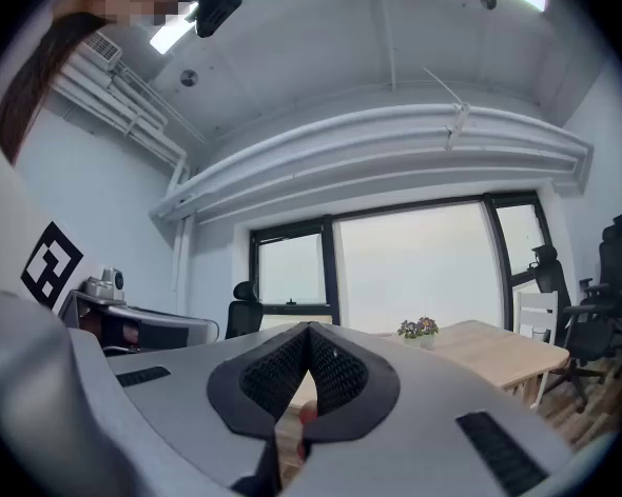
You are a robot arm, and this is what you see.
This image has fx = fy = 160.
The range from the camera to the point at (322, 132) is 819 mm.
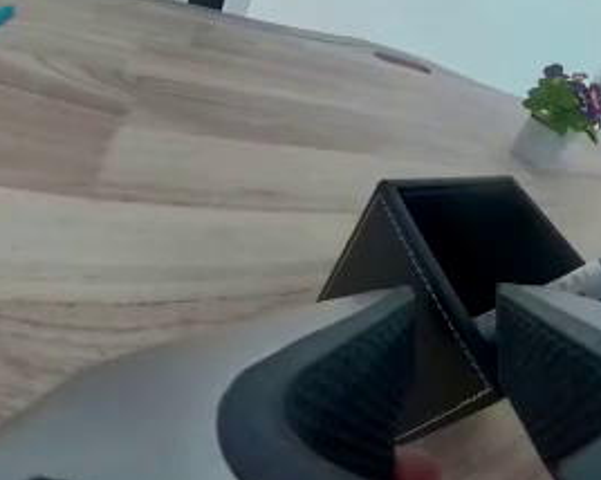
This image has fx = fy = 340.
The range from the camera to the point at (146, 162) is 260 mm.
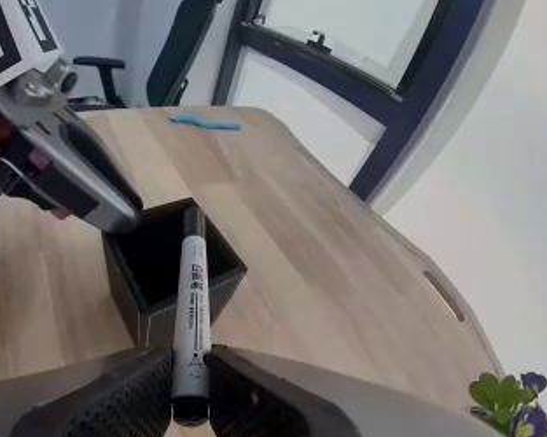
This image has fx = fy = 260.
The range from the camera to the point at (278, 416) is 66 mm.
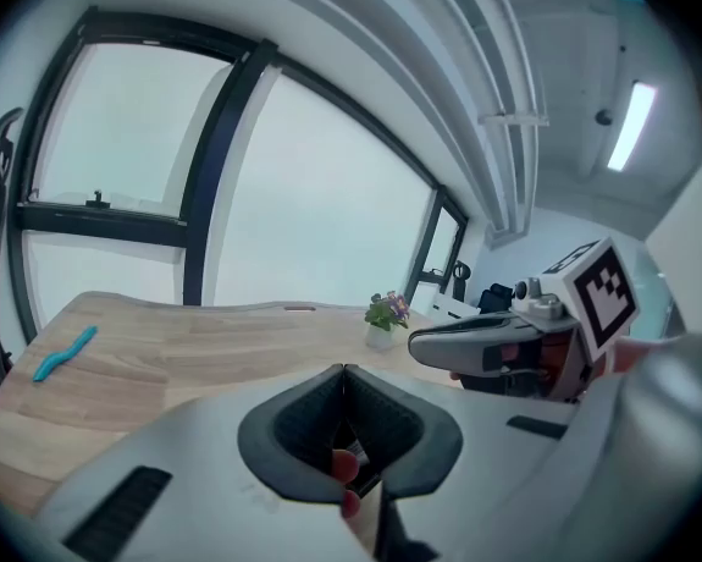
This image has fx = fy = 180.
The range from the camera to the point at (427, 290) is 2029 mm.
